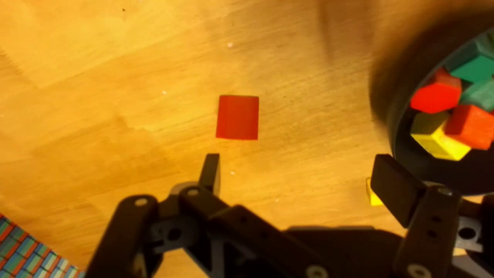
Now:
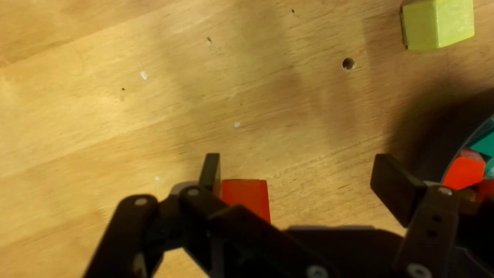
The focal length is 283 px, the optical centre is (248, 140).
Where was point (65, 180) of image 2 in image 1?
[89, 91]
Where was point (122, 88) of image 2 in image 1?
[123, 9]
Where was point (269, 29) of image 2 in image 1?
out of view
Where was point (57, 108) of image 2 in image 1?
[71, 28]
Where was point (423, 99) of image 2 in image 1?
[419, 19]
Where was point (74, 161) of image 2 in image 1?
[93, 75]
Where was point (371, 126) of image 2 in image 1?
[360, 48]
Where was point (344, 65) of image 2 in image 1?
out of view
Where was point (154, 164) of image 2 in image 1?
[160, 79]
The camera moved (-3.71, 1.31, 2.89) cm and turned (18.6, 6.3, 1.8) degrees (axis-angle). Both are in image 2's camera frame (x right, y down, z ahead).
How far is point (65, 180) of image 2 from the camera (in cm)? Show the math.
Match in image 1: (89, 91)
Lens distortion: small
Corrected for the turn = (89, 91) rotated by (-18.6, -6.3, -1.8) degrees = (45, 190)
Parallax in x = 45 - 65 = -20 px
Pixels from centre = 45 - 248 = -203 px
Depth = (focal length * move right - pixels from centre * move ahead) / parallax = (283 * (-3.71) - (-203) * 2.89) / (-20) = (-1049.93 - (-586.67)) / (-20) = -463.26 / (-20) = 23.2 cm
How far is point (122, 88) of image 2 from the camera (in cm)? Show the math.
Match in image 1: (123, 9)
Lens distortion: small
Corrected for the turn = (123, 9) rotated by (-18.6, -6.3, -1.8) degrees = (94, 109)
Parallax in x = 94 - 122 = -28 px
Pixels from centre = 94 - 248 = -154 px
Depth = (focal length * move right - pixels from centre * move ahead) / parallax = (283 * (-3.71) - (-154) * 2.89) / (-28) = (-1049.93 - (-445.06)) / (-28) = -604.87 / (-28) = 21.6 cm
